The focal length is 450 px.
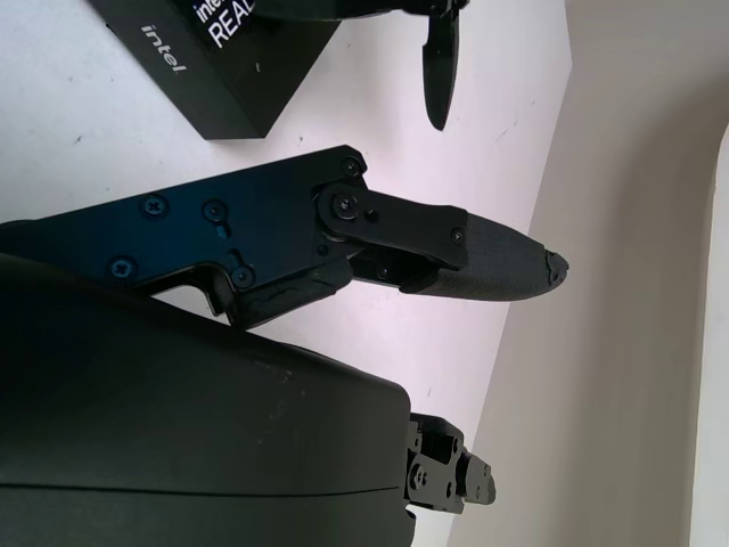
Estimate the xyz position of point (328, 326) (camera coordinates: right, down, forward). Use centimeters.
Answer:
(-3.3, 3.7, 32.4)

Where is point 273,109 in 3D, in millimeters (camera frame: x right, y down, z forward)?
(-48, -78, 213)

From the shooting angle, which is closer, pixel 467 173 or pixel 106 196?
pixel 106 196

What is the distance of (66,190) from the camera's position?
178mm

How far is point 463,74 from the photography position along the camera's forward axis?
1.590 ft

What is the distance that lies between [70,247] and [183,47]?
0.475 feet

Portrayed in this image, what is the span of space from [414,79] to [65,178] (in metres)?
0.31

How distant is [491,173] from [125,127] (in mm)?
495

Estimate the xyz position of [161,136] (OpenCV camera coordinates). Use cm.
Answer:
(-10.0, -6.5, 20.8)

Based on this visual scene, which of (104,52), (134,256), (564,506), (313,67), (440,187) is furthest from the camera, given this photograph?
(564,506)

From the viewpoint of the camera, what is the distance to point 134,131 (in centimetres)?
19.8

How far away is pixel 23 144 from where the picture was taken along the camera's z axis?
6.49 inches

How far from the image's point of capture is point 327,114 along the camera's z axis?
30.7cm

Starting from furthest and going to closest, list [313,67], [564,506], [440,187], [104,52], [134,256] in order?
[564,506] > [440,187] > [313,67] > [104,52] > [134,256]

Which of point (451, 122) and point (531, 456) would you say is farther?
point (531, 456)

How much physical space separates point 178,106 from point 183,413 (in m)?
0.20

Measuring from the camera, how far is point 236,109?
0.658 ft

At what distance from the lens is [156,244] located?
0.239ft

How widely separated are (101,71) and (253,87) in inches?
2.39

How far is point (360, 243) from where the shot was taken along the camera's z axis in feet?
0.30

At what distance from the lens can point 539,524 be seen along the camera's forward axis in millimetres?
702

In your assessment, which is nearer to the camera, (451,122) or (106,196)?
(106,196)
